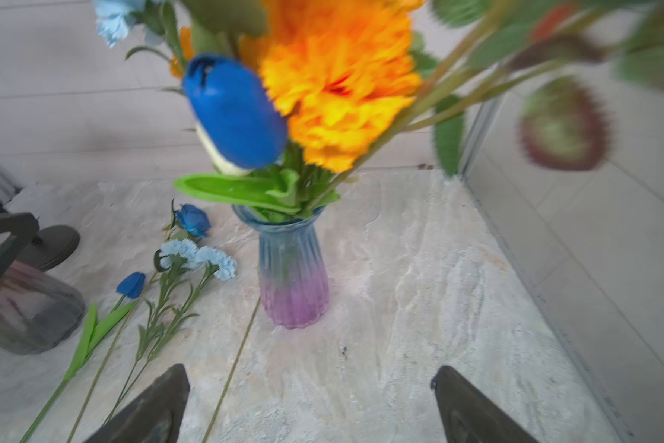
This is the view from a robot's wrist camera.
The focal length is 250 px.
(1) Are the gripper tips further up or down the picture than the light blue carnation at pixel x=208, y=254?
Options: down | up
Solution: down
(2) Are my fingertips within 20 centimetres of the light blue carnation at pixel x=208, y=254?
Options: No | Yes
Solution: No
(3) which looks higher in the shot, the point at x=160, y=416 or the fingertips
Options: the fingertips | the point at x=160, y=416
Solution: the fingertips
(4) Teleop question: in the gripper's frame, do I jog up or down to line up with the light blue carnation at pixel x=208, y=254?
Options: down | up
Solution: down
